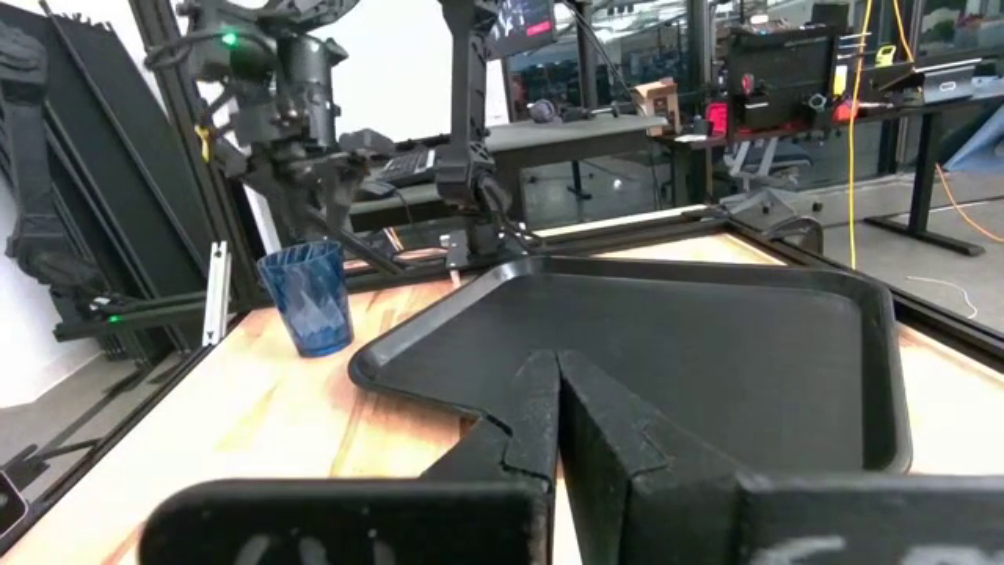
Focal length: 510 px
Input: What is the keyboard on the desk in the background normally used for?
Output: Typing on a computer
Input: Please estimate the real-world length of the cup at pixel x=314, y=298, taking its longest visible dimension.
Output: 13 cm
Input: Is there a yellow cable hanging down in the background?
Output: Yes, a yellow cable hangs down on the right side of the background.
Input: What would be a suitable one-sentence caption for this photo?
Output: A robot gripper reaches over a wooden worktable in a lab, with other robot arms and desks in the background.
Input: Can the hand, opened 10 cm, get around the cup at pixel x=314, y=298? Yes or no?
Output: yes
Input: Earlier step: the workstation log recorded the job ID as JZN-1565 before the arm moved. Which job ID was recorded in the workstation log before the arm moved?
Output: JZN-1565
